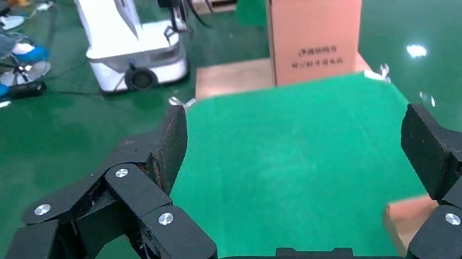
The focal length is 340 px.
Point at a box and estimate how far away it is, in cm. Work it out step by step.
Pixel: (312, 15)
Edges: (268, 21), (360, 11)
Apparent span = √((360 − 268)² + (21 − 11)²) = 93 px
Actual span ≈ 35.8 cm
Distance from the camera = focal length × actual span ÷ apparent span = 340 × 35.8 ÷ 93 = 130.9 cm
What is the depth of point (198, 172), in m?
0.701
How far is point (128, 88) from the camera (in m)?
2.120
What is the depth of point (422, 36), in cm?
222.2
